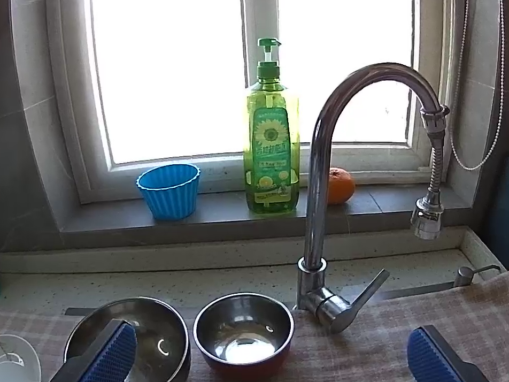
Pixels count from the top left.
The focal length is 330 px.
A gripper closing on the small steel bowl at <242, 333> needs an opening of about 10.9cm.
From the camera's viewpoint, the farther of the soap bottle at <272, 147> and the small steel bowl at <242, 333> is the soap bottle.
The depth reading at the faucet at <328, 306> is 39.4cm.
